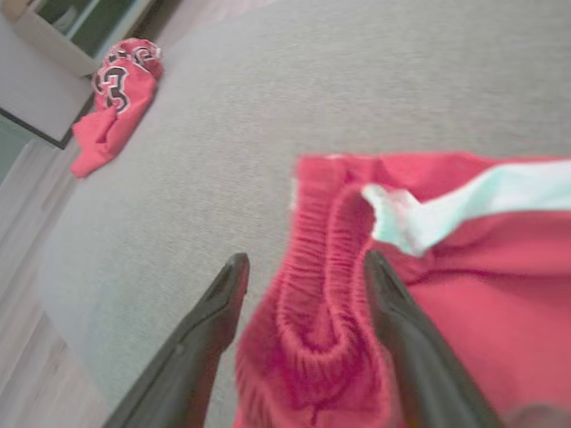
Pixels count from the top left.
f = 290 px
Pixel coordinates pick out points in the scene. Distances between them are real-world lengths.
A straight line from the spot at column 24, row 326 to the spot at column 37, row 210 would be 0.77m long.
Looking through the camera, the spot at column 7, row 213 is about 2.02m away.
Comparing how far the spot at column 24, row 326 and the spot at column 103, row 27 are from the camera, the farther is the spot at column 103, row 27.
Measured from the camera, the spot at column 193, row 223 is 0.24m away.
